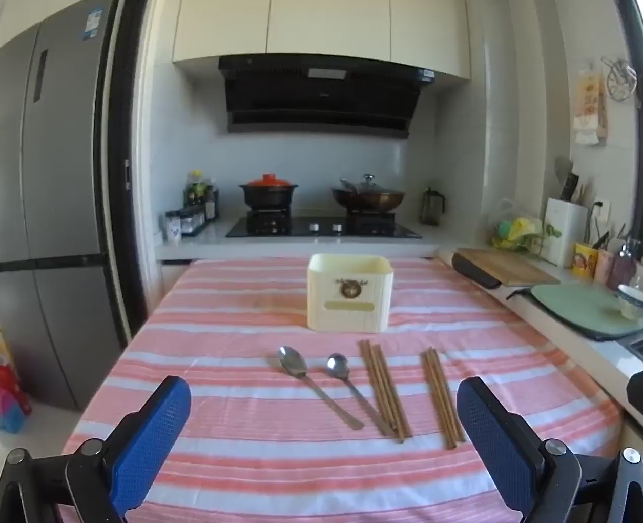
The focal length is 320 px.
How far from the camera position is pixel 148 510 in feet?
0.705

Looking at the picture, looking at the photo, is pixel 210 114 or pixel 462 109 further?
pixel 210 114

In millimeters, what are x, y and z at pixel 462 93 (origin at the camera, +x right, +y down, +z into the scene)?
(649, -798, 1226)

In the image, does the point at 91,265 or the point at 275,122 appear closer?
the point at 91,265

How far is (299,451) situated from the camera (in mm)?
325

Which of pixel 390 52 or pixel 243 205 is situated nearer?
pixel 390 52

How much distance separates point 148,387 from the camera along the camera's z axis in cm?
41.0

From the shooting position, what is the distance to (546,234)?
1.011 meters

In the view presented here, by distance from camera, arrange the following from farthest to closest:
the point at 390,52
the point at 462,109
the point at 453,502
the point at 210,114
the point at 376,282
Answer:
1. the point at 210,114
2. the point at 462,109
3. the point at 390,52
4. the point at 376,282
5. the point at 453,502

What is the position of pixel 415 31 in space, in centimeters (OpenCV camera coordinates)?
(39.5, -100.2, 105.4)

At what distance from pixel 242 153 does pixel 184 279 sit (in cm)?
87.7

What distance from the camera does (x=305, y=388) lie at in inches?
17.55

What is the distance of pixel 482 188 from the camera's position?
1170 millimetres

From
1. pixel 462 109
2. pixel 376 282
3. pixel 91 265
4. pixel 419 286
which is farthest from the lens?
pixel 462 109

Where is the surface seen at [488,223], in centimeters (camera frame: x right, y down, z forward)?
(69.6, -17.0, 119.5)

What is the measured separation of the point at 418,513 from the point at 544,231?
1170mm

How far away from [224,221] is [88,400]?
1088mm

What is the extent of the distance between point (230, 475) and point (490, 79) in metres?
1.496

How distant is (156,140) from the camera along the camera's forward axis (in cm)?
96.1

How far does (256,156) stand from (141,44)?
847mm

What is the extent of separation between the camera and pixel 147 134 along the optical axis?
0.874 meters

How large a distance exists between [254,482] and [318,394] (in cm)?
17.8

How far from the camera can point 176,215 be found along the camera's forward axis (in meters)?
1.049
